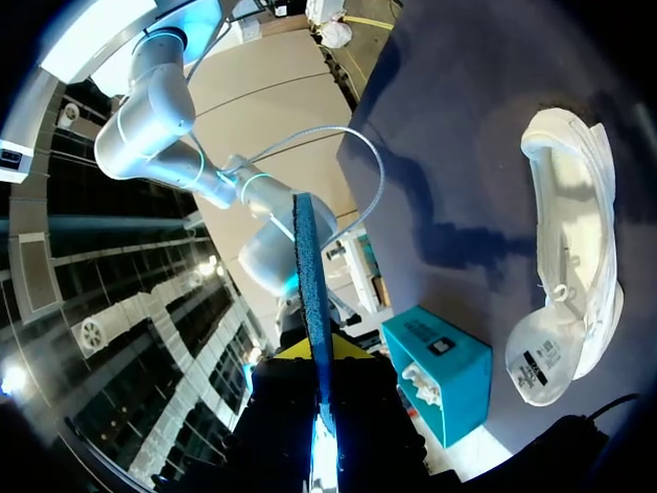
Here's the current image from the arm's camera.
Query: Report the depth value at the surface at (364, 275).
A) 10.2 feet
B) 6.1 feet
Result: B)
Query: Report the depth value at the surface at (345, 71).
A) 3.7 feet
B) 5.9 feet
C) 1.4 feet
D) 2.2 feet
Result: B)
Query: Report the depth value at the surface at (395, 312).
A) 5.8 feet
B) 3.1 feet
Result: B)
Query: Report the depth value at the surface at (341, 99).
A) 6.6 feet
B) 3.4 feet
C) 12.9 feet
D) 25.3 feet
Result: A)
Query: Report the depth value at the surface at (367, 164).
A) 4.6 feet
B) 2.2 feet
Result: B)
